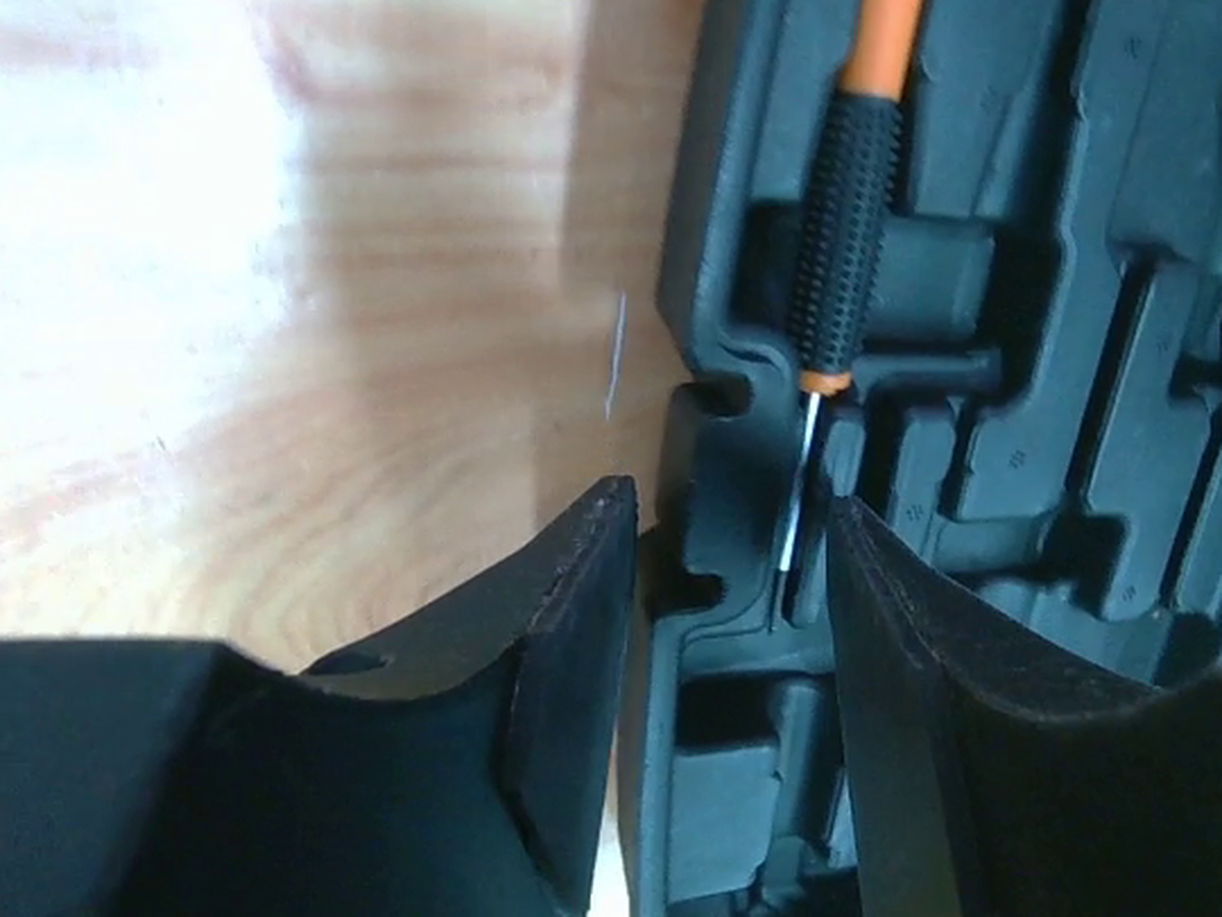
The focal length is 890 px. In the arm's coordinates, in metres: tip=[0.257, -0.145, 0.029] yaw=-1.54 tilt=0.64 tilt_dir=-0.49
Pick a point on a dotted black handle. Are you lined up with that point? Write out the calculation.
Dotted black handle: at (856, 166)
Spot straight below the gripper: (727, 505)
Gap right in the image ≈ 0.017 m
Gap up in the image ≈ 0.056 m
Image right, in the arm's axes = (cos(yaw), sin(yaw)) = (cos(-1.54), sin(-1.54)) = (0.031, -1.000)
Image up, in the arm's axes = (-sin(yaw), cos(yaw)) = (1.000, 0.031)
Move = gap right × image right + gap up × image up = 0.017 × (0.031, -1.000) + 0.056 × (1.000, 0.031) = (0.057, -0.015) m
Goal = tip + move = (0.257, -0.145) + (0.057, -0.015) = (0.314, -0.160) m
Distance to move = √(0.057² + (-0.015)²) = 0.059 m
Lined up (within 0.02 m)? 0.059 ≥ 0.02, so no
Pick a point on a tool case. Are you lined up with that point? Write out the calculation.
Tool case: at (1141, 365)
Spot straight below the gripper: (727, 505)
Gap right in the image ≈ 0.078 m
Gap up in the image ≈ 0.020 m
Image right, in the arm's axes = (cos(yaw), sin(yaw)) = (cos(-1.54), sin(-1.54)) = (0.031, -1.000)
Image up, in the arm's axes = (-sin(yaw), cos(yaw)) = (1.000, 0.031)
Move = gap right × image right + gap up × image up = 0.078 × (0.031, -1.000) + 0.020 × (1.000, 0.031) = (0.022, -0.077) m
Goal = tip + move = (0.257, -0.145) + (0.022, -0.077) = (0.279, -0.222) m
Distance to move = √(0.022² + (-0.077)²) = 0.080 m
Lined up (within 0.02 m)? 0.080 ≥ 0.02, so no
